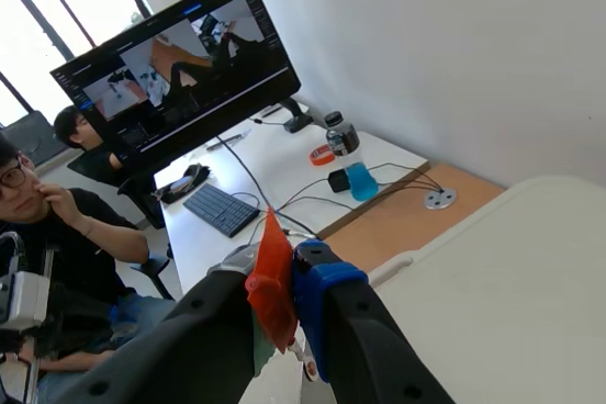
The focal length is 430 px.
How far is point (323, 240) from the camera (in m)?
1.008
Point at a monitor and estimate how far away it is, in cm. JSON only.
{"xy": [202, 65], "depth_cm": 124.0}
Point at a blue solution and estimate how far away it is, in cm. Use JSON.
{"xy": [363, 186], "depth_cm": 104.8}
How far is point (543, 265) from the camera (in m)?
0.453
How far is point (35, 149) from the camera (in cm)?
288.8
